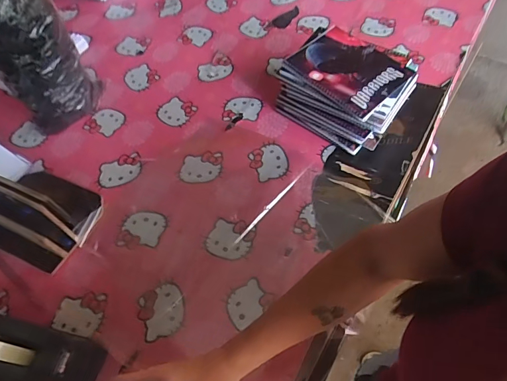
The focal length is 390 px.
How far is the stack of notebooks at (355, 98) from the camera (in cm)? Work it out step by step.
Edges: (283, 60), (391, 122)
Real span ~ 24.5 cm
Span in pixels = sqrt((391 - 283)**2 + (122 - 60)**2) = 125 px
Distance from the camera = focal length * real span / span in pixels = 390 * 24.5 / 125 = 76.4 cm
